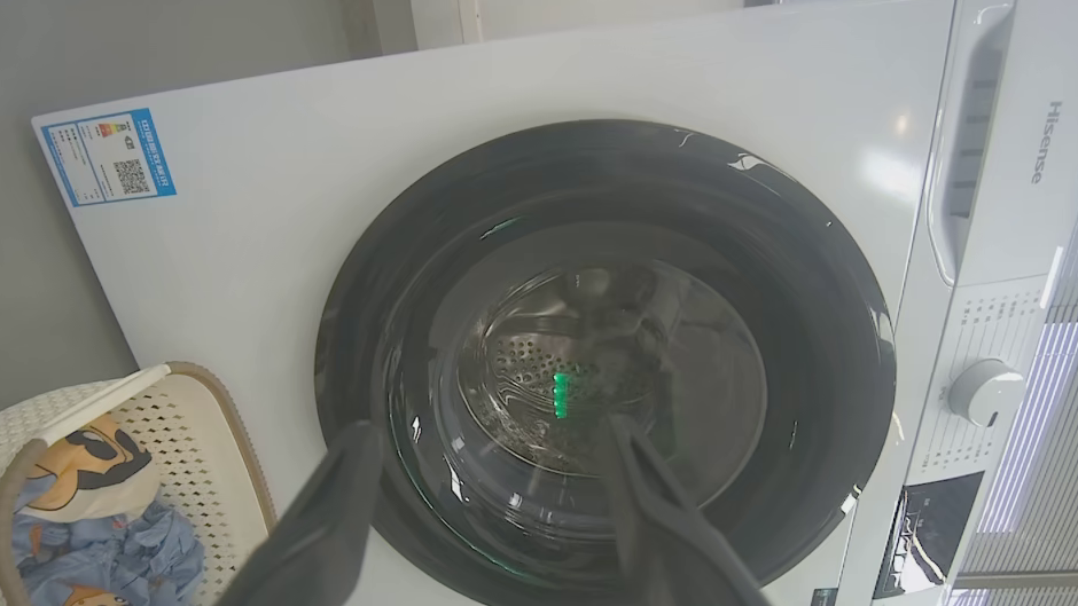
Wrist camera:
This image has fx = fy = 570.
From the image, the width of the control knob is estimated at two inches.
The estimated depth of the control knob from the camera is eighteen inches.
From the viewpoint of this photo, the door is sixteen inches away.
